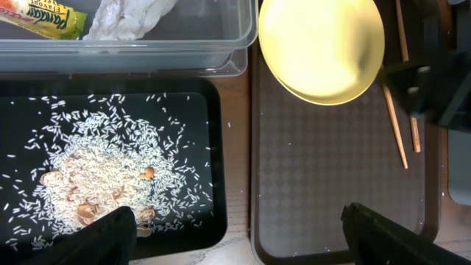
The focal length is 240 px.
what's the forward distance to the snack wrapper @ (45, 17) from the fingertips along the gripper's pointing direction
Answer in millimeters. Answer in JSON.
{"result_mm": 200}
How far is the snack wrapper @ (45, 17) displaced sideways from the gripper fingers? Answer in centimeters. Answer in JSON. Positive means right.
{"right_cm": -19.8}
